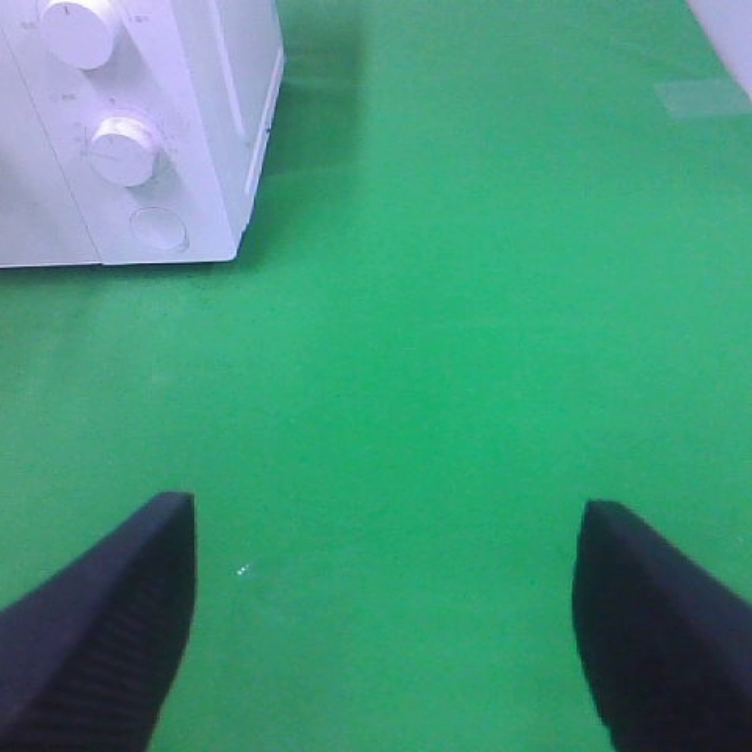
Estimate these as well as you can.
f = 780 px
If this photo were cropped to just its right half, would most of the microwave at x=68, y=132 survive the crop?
no

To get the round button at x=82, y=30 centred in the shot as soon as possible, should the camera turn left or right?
left

